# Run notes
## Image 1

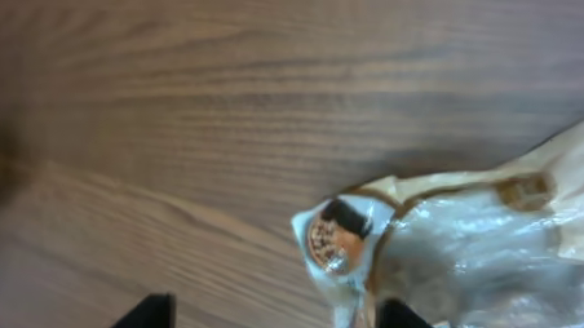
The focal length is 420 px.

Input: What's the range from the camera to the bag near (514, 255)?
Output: 20 centimetres
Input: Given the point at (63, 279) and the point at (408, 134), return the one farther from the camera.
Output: the point at (63, 279)
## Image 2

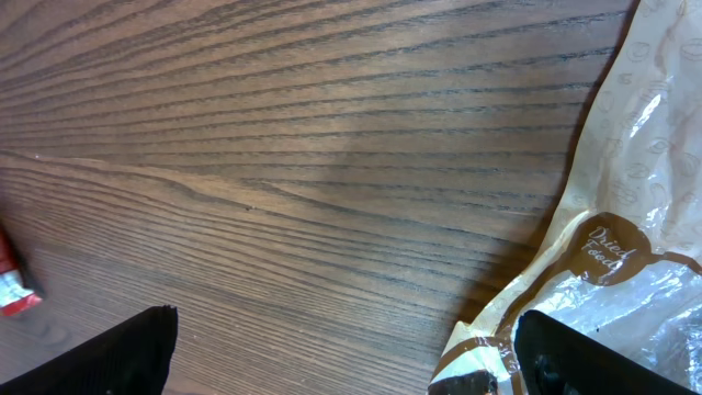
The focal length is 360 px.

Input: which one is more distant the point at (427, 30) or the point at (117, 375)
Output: the point at (427, 30)
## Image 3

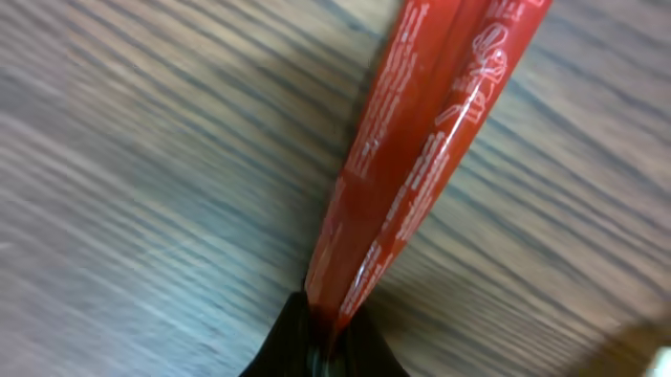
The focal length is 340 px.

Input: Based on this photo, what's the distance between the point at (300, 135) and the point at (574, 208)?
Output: 8 centimetres
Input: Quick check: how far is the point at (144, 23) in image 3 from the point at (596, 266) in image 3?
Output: 14 centimetres
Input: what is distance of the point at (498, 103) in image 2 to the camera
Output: 13 centimetres
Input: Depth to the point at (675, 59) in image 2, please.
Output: 9 centimetres
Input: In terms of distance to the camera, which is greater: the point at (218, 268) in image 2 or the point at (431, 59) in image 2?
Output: the point at (218, 268) in image 2
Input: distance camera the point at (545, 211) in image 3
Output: 9 centimetres
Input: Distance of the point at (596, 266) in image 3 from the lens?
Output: 10 centimetres
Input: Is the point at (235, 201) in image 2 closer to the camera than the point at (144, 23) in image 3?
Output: no
